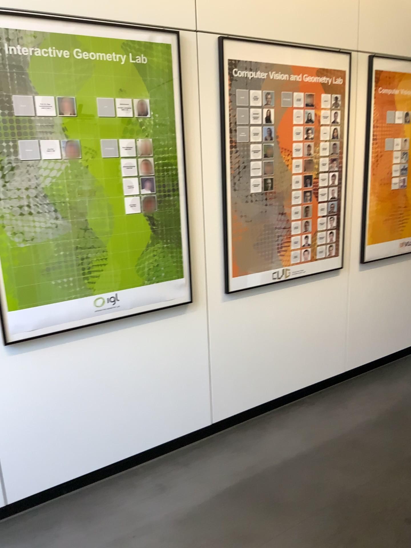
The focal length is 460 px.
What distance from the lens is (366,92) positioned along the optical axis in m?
2.85

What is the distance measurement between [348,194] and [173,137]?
1.32m

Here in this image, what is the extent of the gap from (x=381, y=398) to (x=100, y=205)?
220 cm

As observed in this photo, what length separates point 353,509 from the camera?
2070 mm

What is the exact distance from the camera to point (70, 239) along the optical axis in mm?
1990

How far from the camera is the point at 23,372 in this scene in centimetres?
201

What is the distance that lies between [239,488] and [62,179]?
167cm

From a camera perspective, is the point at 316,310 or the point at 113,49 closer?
the point at 113,49

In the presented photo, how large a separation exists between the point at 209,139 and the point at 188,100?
0.71 ft

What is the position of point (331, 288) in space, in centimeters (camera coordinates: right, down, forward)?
(84, 14, 303)

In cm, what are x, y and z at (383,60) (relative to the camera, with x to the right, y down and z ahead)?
(113, -131, 288)

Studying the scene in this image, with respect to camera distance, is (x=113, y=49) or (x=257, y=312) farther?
(x=257, y=312)

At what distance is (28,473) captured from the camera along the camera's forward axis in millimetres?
2109

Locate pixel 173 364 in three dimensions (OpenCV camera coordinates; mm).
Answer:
(-167, 513, 2441)

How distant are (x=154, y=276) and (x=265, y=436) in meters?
1.16

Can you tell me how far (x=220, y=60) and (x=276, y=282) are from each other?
4.15 ft

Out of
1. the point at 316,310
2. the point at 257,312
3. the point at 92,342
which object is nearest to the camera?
the point at 92,342

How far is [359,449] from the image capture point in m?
2.48

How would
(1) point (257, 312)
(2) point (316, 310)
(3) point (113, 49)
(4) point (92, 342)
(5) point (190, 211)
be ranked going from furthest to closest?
(2) point (316, 310) → (1) point (257, 312) → (5) point (190, 211) → (4) point (92, 342) → (3) point (113, 49)

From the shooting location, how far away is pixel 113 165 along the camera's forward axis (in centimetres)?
203

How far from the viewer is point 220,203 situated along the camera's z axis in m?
2.41

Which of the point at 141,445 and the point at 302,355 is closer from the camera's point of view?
the point at 141,445

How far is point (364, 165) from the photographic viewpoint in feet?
9.68
